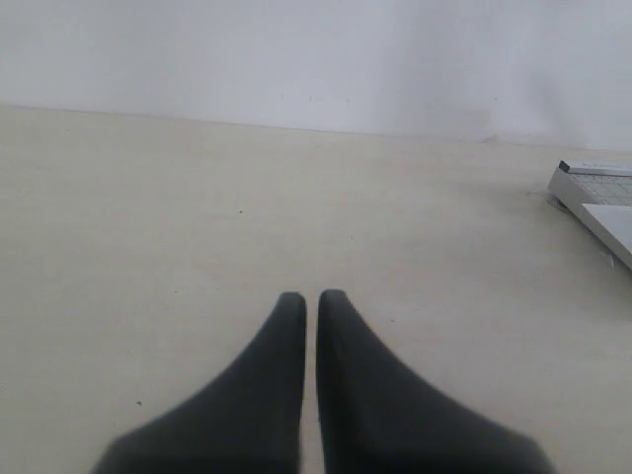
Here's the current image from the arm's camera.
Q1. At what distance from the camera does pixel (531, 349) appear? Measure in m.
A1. Around 0.373 m.

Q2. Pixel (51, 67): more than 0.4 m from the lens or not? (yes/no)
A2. Yes.

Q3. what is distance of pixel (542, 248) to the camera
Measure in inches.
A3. Around 19.5 in.

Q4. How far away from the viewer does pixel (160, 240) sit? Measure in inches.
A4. Around 17.0 in.

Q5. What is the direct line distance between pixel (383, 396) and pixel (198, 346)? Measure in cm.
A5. Around 29.0 cm.

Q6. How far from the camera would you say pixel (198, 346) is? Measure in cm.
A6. Around 33.8 cm.

